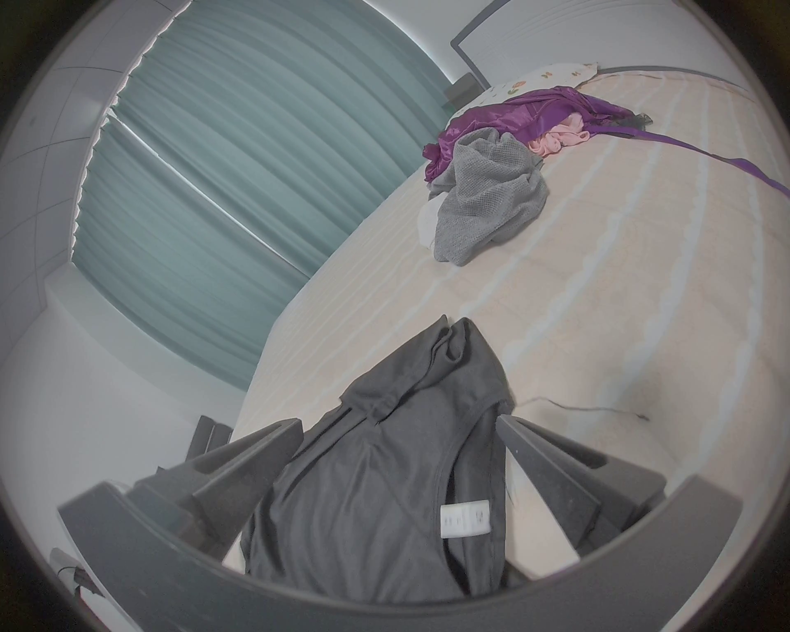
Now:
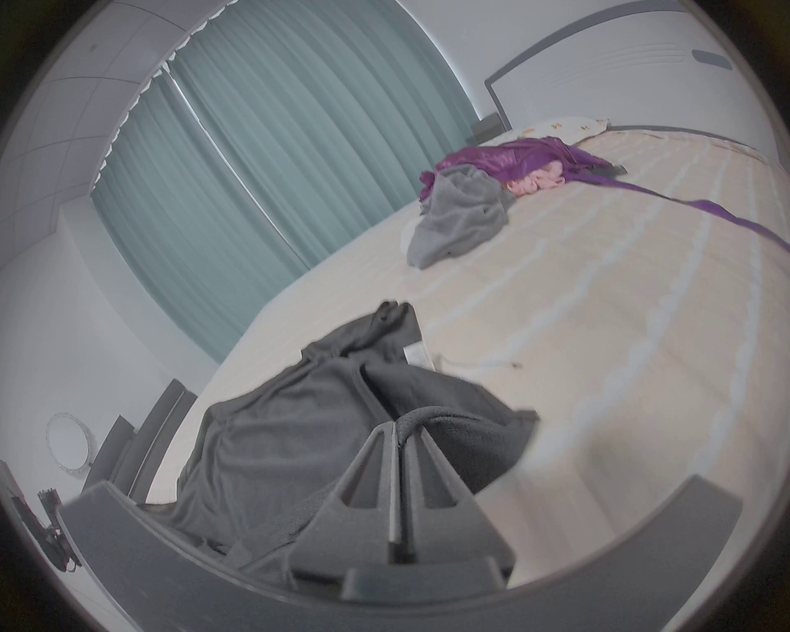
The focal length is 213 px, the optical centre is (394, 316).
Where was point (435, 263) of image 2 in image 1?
[477, 256]
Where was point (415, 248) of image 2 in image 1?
[446, 240]
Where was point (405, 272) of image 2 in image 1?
[438, 271]
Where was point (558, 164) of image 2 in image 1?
[578, 117]
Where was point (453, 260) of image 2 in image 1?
[500, 250]
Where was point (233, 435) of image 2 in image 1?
[286, 503]
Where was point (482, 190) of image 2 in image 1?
[519, 156]
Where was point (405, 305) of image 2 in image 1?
[464, 322]
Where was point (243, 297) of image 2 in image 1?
[251, 320]
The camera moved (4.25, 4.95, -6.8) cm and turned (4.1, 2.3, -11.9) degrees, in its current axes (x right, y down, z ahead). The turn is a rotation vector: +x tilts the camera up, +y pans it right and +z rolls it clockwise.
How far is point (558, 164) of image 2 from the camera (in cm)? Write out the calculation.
In image 1: (578, 117)
Lens distortion: too large to triangulate
Estimated depth ≈ 31.2 cm
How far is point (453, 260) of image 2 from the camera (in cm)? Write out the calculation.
In image 1: (500, 250)
Lens distortion: too large to triangulate
Estimated depth ≈ 31.6 cm
